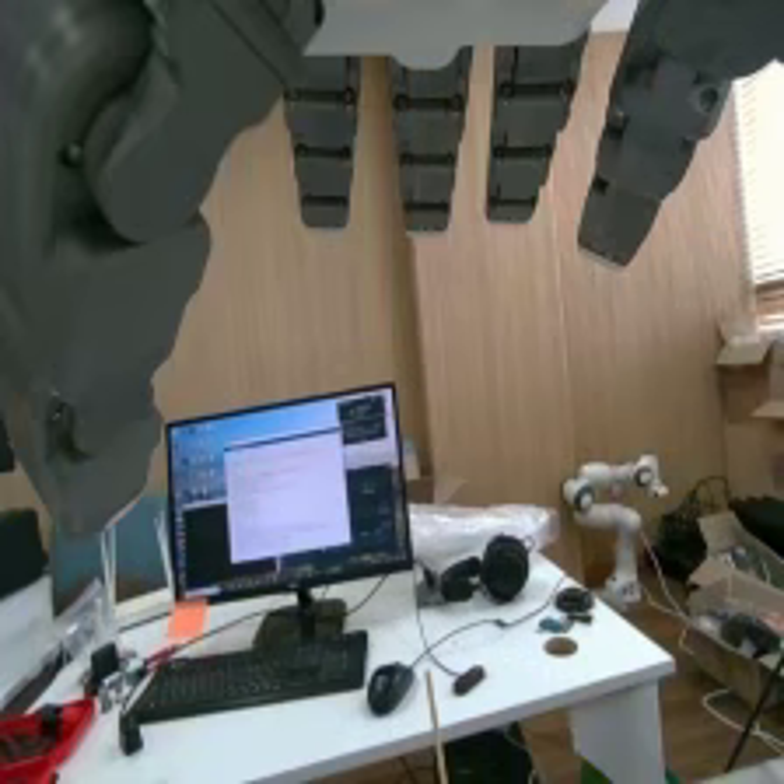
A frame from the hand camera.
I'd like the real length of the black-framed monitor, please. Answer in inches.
about 21.3 inches
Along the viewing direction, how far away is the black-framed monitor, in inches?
about 42.8 inches
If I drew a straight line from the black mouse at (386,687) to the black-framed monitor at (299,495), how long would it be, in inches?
about 16.0 inches
